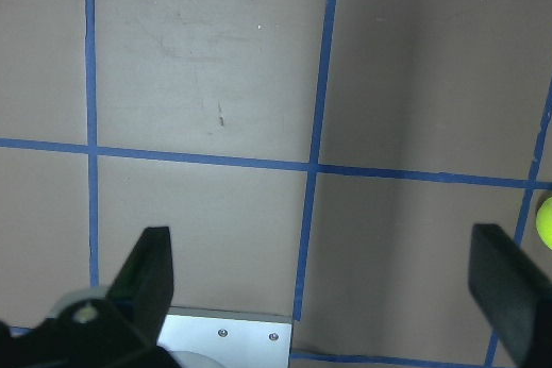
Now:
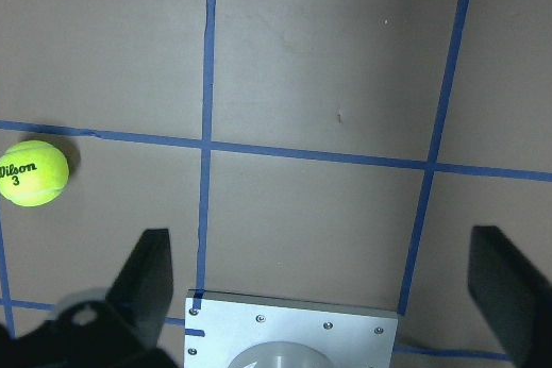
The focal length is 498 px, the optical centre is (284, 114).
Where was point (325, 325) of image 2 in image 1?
[221, 333]
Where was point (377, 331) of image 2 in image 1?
[272, 337]
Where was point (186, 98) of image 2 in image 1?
[70, 103]
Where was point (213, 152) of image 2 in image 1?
[100, 157]
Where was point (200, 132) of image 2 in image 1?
[86, 137]
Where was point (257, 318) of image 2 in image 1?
hidden
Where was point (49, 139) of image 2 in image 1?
out of view
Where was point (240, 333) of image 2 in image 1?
hidden
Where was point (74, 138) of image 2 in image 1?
out of view
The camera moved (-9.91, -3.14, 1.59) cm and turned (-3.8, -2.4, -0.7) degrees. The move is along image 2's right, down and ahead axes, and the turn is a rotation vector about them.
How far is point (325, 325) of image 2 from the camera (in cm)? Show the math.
In image 1: (221, 333)
Lens distortion: small
With the camera's turn undone = (221, 333) rotated by (3.8, 2.4, 0.7) degrees = (241, 293)
Disparity in x = 241 − 325 = -84 px
Pixels from centre = 241 − 284 = -43 px
Depth = (focal length × move right − pixels from centre × move ahead) / disparity = (498 × (-9.91) − (-43) × 1.59) / (-84) = (-4935.18 − (-68.37)) / (-84) = -4866.81 / (-84) = 57.9 cm
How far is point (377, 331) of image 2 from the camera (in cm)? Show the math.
In image 1: (272, 337)
Lens distortion: small
With the camera's turn undone = (272, 337) rotated by (3.8, 2.4, 0.7) degrees = (290, 298)
Disparity in x = 290 − 377 = -87 px
Pixels from centre = 290 − 284 = 6 px
Depth = (focal length × move right − pixels from centre × move ahead) / disparity = (498 × (-9.91) − 6 × 1.59) / (-87) = (-4935.18 − 9.54) / (-87) = -4944.72 / (-87) = 56.8 cm
